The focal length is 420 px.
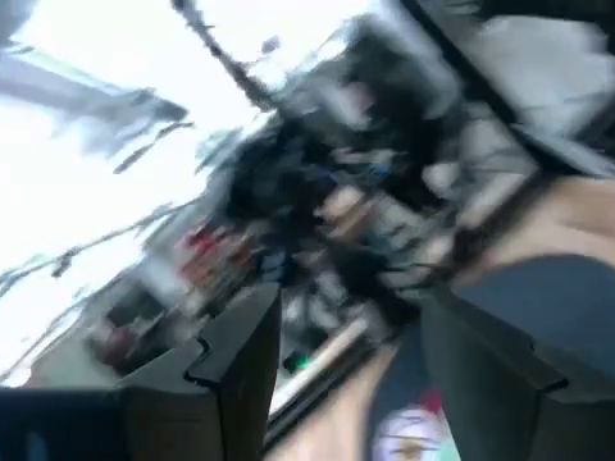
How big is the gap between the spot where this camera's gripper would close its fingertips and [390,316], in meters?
0.641

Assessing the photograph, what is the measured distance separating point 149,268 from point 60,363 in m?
1.273

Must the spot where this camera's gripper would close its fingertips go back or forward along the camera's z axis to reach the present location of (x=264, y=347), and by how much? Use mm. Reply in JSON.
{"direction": "back", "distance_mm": 26}

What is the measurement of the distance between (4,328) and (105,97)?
2.418m

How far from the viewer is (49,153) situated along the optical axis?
3759 mm

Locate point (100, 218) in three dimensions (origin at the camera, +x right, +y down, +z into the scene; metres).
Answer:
(-2.003, -0.117, 4.072)

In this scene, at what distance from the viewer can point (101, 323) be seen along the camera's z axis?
4.262 metres

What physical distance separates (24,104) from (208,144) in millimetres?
1515

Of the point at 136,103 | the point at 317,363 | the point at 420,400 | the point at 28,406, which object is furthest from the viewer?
the point at 136,103

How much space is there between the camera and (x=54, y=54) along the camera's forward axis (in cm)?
329.2

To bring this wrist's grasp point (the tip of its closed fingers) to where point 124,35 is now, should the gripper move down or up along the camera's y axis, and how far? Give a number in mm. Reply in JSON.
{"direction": "up", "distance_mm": 1632}

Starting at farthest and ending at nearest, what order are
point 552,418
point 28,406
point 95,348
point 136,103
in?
point 95,348 → point 136,103 → point 552,418 → point 28,406

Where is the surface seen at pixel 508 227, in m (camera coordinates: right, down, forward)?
(0.348, -0.005, 0.706)

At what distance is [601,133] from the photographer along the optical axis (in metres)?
0.680

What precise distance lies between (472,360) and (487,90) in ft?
2.222

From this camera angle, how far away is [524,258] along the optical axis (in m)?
0.606

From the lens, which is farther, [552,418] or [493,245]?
[493,245]

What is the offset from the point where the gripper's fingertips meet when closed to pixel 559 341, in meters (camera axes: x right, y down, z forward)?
(0.261, 0.101, 0.330)

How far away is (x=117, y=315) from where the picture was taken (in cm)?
428.9

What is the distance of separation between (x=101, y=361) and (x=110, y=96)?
8.576 feet

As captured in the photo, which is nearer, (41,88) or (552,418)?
(552,418)

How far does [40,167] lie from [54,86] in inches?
30.05

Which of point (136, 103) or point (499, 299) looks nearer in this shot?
point (499, 299)

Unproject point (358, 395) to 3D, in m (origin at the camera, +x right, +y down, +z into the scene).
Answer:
(0.084, 0.273, 0.682)

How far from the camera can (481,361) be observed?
74 mm

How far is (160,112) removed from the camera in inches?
156.58

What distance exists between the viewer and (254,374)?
76 mm
